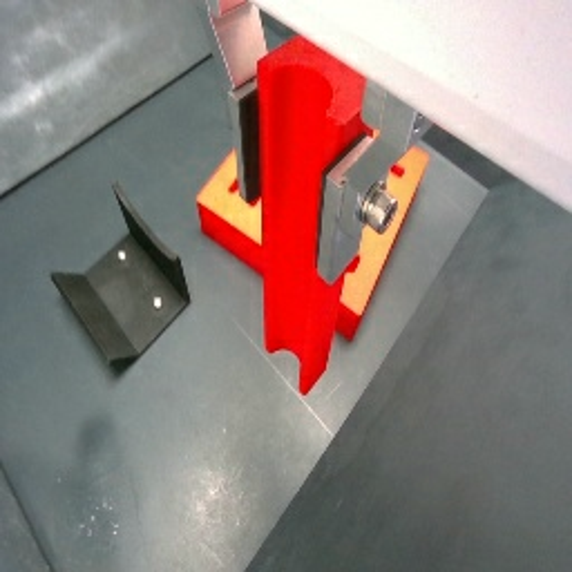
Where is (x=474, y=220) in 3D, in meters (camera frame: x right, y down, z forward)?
(0.280, -0.071, 0.497)

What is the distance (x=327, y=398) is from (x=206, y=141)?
35.6 cm

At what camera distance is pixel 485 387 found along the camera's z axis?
0.975ft

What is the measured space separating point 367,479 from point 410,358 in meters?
0.120

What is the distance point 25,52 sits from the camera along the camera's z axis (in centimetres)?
49.6

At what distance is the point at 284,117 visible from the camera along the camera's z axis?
130 mm

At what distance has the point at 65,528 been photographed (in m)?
0.330

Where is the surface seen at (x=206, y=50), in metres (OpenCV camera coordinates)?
(-0.134, -0.325, 0.636)

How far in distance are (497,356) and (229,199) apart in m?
0.317

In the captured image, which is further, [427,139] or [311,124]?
[427,139]

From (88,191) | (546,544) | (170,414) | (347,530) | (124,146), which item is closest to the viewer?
(546,544)

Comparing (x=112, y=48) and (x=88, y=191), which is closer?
(x=88, y=191)

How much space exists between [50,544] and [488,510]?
37.3 cm

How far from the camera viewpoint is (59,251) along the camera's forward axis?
0.458m

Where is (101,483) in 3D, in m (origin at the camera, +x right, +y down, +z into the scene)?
(-0.178, 0.149, 0.347)

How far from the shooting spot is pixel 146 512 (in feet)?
1.108

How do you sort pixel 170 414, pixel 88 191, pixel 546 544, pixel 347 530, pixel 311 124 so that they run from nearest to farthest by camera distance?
pixel 311 124
pixel 546 544
pixel 347 530
pixel 170 414
pixel 88 191

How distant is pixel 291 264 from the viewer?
173 millimetres

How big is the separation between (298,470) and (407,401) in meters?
0.122

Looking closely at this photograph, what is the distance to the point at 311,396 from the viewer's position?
1.283ft

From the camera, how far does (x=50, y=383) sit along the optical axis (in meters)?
0.386

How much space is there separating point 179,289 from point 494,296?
13.84 inches

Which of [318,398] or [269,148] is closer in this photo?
[269,148]
